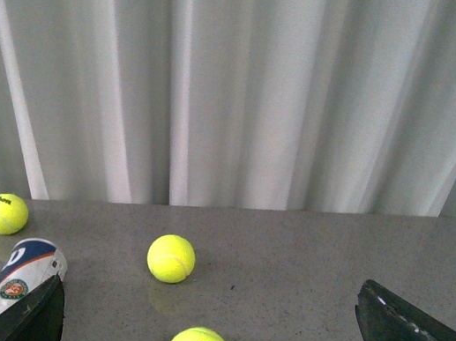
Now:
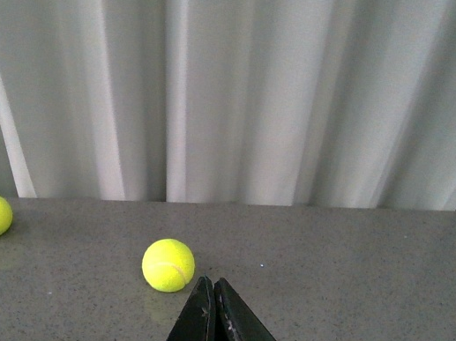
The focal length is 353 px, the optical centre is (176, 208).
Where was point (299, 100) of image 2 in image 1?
[291, 113]
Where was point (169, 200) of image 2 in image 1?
[172, 204]
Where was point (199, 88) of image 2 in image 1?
[201, 100]
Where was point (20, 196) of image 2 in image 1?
[34, 198]
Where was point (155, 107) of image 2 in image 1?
[161, 117]
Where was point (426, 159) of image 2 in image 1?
[410, 168]
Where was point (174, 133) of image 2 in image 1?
[177, 141]
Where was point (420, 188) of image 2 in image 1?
[405, 195]
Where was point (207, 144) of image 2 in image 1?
[208, 152]
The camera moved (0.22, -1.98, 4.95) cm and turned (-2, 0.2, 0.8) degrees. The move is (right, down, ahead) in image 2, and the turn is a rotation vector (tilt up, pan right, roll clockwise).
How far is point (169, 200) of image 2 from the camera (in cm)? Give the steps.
Same point in image 1: (172, 204)
Lens distortion: small
Corrected for the turn = (172, 204) rotated by (2, -0.2, -0.8) degrees = (171, 192)
Parallax in y = 192 - 200 = -8 px, too small to triangulate
Depth by eye ≈ 67.6 cm
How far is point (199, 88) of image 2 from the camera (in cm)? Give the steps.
Same point in image 1: (201, 100)
Lens distortion: small
Corrected for the turn = (201, 100) rotated by (2, -0.2, -0.8) degrees = (198, 86)
Parallax in y = 86 - 88 = -2 px, too small to triangulate
Depth by eye ≈ 54.0 cm
